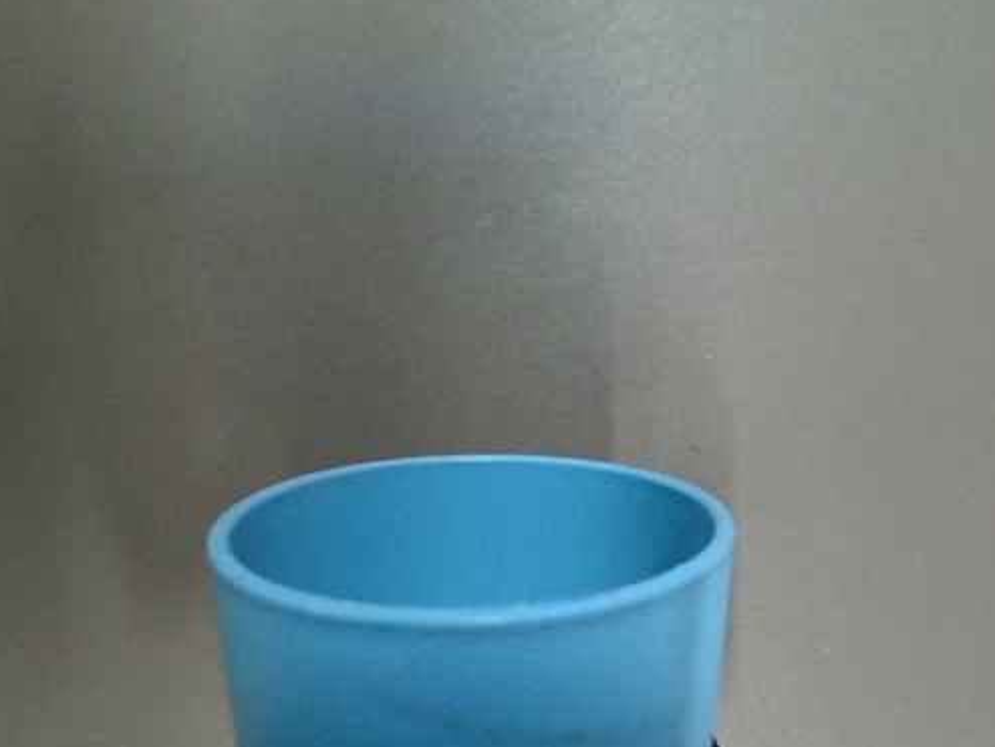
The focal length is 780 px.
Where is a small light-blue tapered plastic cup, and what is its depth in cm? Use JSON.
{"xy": [474, 641], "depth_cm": 8.4}
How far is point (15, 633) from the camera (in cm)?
17.0
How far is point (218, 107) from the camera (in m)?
0.176
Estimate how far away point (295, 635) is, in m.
0.088
